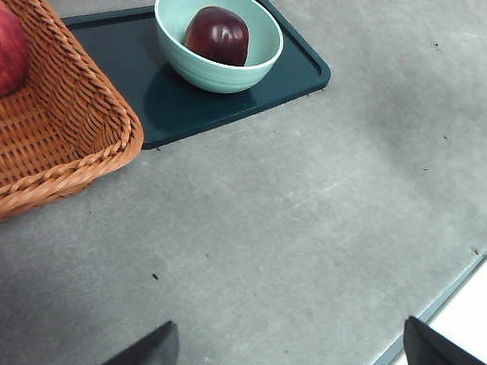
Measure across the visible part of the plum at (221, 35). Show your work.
Actual size ≈ 5.6 cm
Edge pixels: (188, 27), (248, 42)
Size in pixels = √((248 − 188)² + (42 − 27)²) = 62 px
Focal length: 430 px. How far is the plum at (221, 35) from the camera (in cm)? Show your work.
Distance from the camera = focal length × actual size ÷ size in pixels = 430 × 5.6 ÷ 62 = 38.8 cm
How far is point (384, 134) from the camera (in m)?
0.501
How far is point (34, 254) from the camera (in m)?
0.300
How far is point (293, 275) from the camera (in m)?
0.363
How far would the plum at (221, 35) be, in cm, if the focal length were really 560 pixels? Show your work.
Distance from the camera = focal length × actual size ÷ size in pixels = 560 × 5.6 ÷ 62 = 50.6 cm
